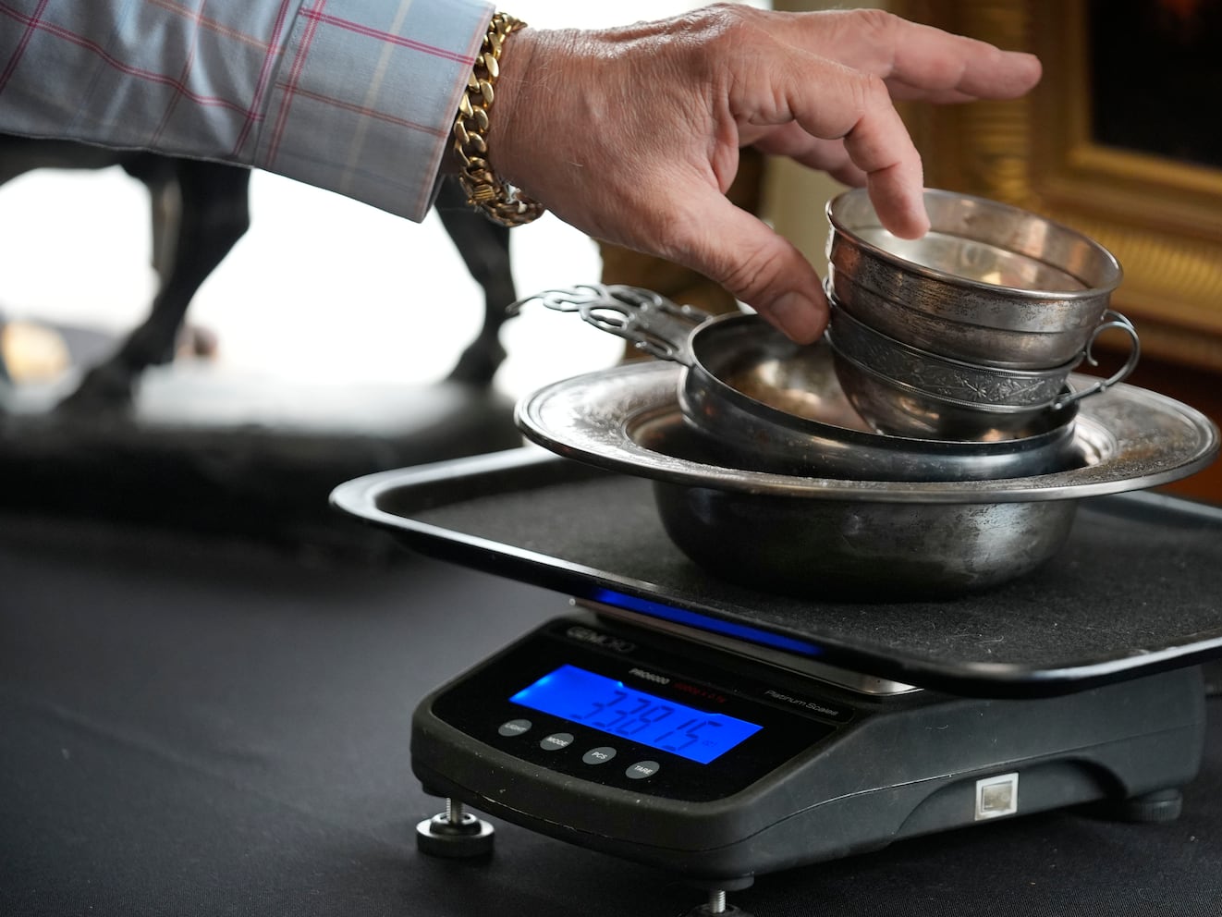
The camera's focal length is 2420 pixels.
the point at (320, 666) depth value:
101 cm.
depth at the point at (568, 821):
77 cm.
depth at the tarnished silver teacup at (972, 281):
75 cm.
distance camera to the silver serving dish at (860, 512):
76 cm.
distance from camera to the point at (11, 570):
112 cm.
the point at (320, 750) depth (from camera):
92 cm.
